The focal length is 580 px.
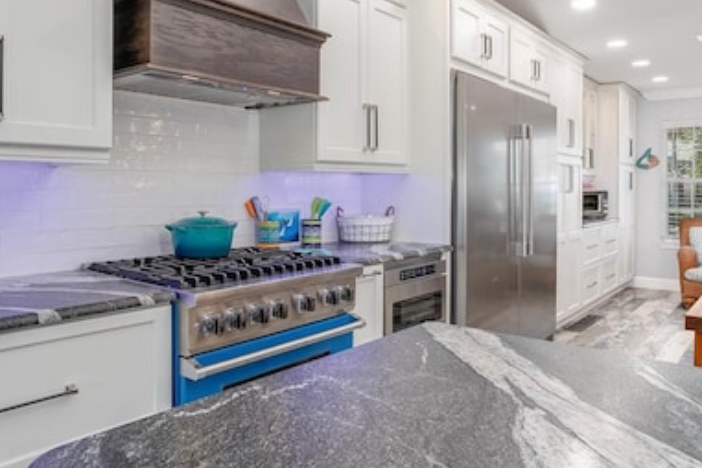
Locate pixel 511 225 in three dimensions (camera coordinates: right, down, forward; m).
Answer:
(0.97, -0.06, 3.76)

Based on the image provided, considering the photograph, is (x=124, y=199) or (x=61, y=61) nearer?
(x=61, y=61)

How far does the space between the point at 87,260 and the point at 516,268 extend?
2.70m

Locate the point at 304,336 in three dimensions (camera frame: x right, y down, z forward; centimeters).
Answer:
(-18, 38, 215)

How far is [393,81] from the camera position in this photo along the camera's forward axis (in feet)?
10.3

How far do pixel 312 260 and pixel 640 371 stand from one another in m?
1.40

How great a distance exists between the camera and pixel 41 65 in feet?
5.26

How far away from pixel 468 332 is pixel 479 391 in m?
0.35

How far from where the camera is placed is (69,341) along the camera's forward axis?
1471 mm

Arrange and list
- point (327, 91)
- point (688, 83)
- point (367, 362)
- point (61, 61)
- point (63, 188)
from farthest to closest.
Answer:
1. point (688, 83)
2. point (327, 91)
3. point (63, 188)
4. point (61, 61)
5. point (367, 362)

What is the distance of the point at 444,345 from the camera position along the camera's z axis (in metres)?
1.15

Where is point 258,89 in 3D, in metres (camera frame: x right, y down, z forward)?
(-0.37, -0.58, 2.23)

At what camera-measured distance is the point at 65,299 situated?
5.03 ft

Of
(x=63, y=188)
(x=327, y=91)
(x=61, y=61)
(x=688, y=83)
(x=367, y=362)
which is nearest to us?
(x=367, y=362)

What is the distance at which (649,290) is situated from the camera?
7993 mm

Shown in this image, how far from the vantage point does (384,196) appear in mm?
3508

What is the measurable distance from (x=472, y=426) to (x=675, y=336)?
530 centimetres

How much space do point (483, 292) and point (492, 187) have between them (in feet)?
2.03

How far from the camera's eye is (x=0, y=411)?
1.33 meters

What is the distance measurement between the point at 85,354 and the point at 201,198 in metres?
1.15

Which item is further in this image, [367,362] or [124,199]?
[124,199]

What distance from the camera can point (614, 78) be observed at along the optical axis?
7.08 m

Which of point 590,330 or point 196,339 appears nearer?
point 196,339
